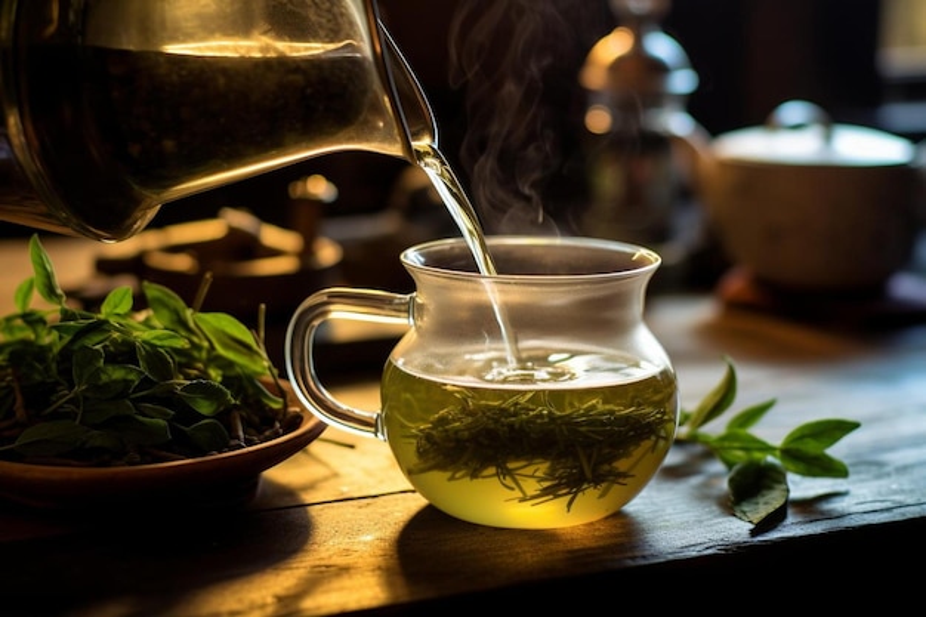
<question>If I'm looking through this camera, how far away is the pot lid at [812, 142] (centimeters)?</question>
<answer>96.1 centimeters</answer>
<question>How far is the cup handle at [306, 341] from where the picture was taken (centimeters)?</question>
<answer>61.6 centimeters</answer>
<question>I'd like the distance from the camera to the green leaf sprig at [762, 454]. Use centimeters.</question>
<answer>66.4 centimeters</answer>
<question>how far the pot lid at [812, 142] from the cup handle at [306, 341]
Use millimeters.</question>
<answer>427 millimeters</answer>
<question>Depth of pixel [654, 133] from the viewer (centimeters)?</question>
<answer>105.7 centimeters</answer>
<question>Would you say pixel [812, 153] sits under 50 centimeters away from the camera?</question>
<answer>no</answer>
